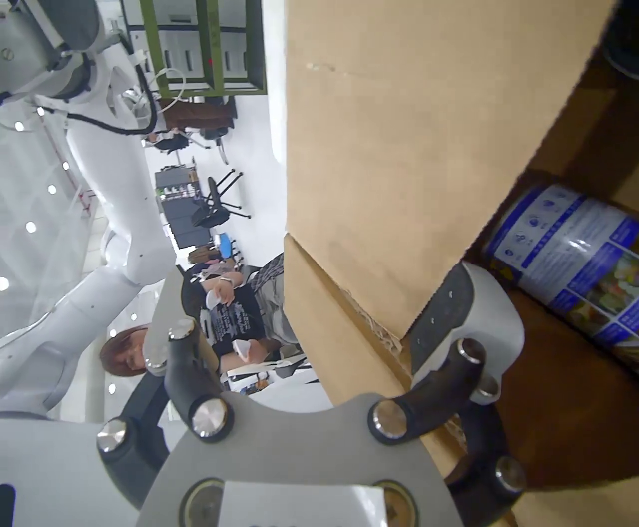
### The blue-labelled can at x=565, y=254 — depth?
Approximately 110 mm.

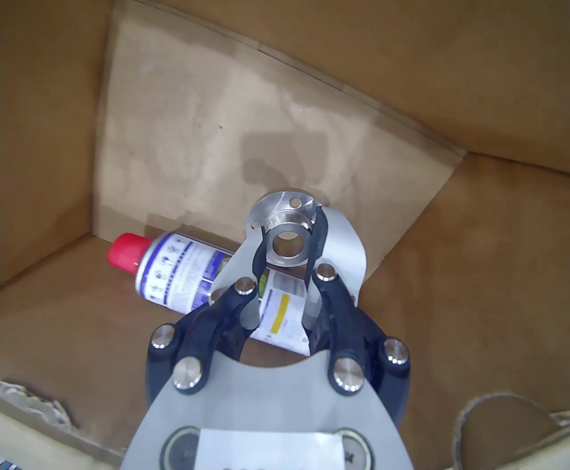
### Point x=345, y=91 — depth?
Approximately 147 mm.

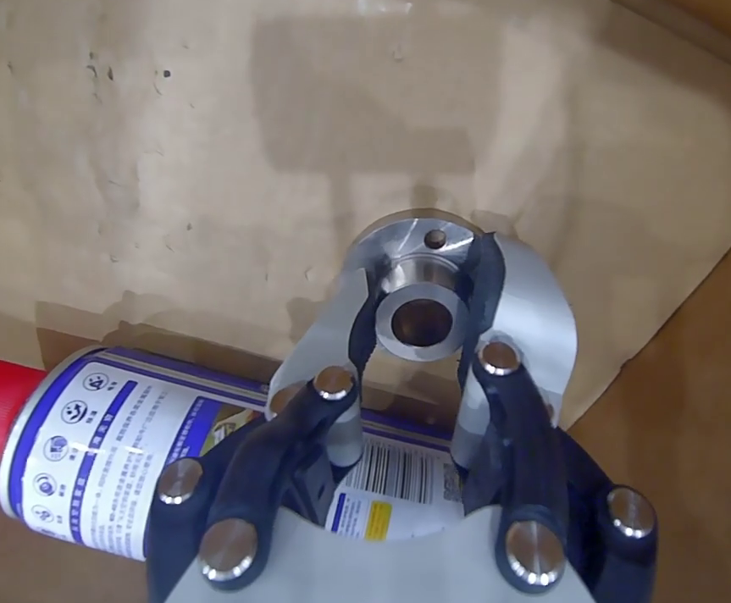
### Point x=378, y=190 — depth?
Approximately 122 mm.

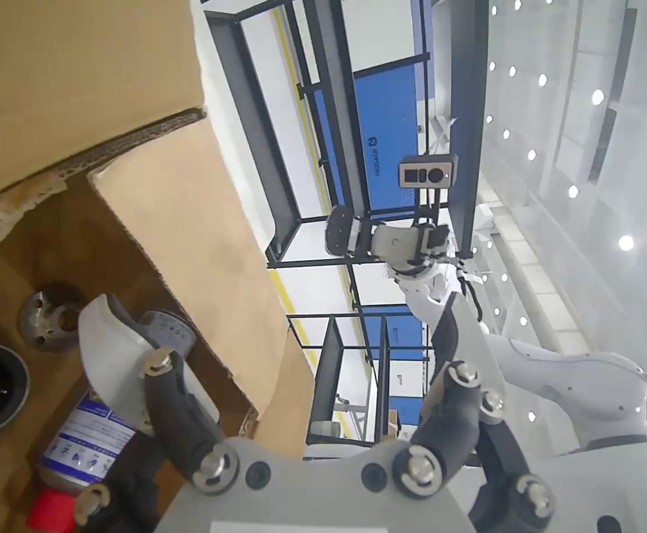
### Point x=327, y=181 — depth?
Approximately 3277 mm.

